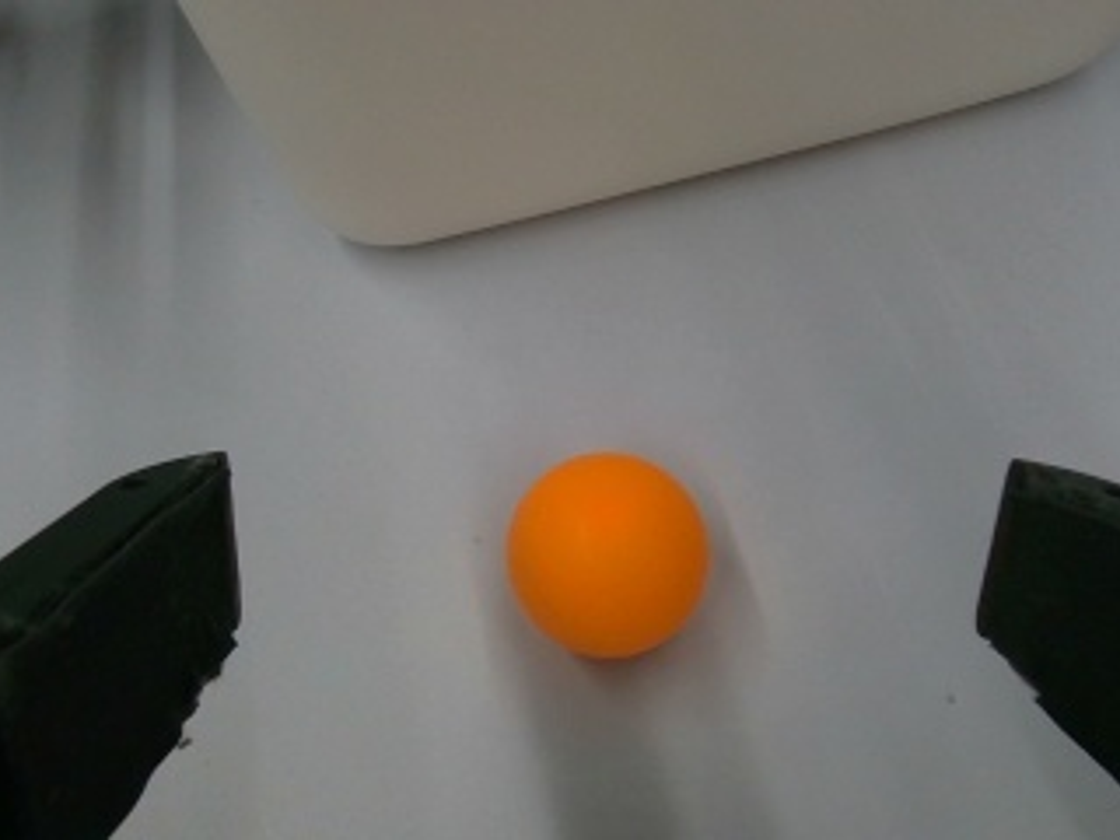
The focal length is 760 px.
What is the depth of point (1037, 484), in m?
0.078
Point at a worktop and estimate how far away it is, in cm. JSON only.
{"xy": [880, 351], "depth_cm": 19.1}
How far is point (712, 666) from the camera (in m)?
0.161
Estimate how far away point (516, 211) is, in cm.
20.6
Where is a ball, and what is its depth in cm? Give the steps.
Pixel: (603, 558)
Endpoints: (535, 483), (681, 629)
Size in pixels = sqrt((681 - 535)**2 + (629 - 483)**2) = 206 px
Real size ~ 3.9 cm
Distance from the camera = focal length * real size / size in pixels = 760 * 3.9 / 206 = 14.4 cm
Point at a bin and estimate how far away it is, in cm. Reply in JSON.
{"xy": [631, 85], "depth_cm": 17.7}
